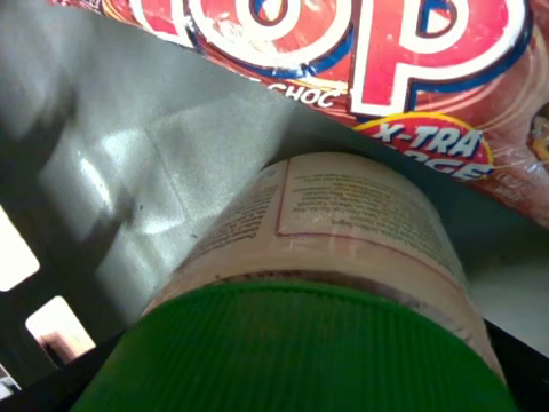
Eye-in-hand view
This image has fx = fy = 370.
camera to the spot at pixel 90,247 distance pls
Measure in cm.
roughly 13.0 cm
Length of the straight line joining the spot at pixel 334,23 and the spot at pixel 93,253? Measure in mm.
roughly 106 mm
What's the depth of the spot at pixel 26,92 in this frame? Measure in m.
roughly 0.112 m
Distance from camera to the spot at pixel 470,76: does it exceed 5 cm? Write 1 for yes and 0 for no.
1
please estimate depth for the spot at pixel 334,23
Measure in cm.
roughly 7.5 cm
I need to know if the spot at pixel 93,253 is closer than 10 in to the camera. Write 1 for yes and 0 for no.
1
